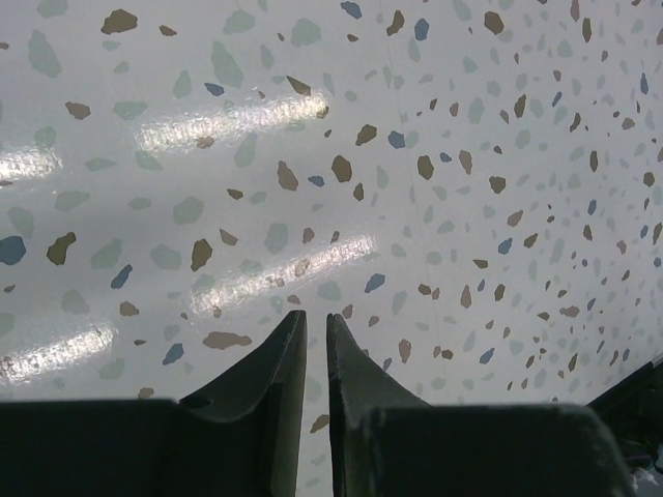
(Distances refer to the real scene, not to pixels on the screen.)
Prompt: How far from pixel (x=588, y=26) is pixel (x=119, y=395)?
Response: 478 mm

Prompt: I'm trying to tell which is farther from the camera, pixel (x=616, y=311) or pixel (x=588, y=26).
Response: pixel (x=616, y=311)

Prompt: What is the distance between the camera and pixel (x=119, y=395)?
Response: 243 mm

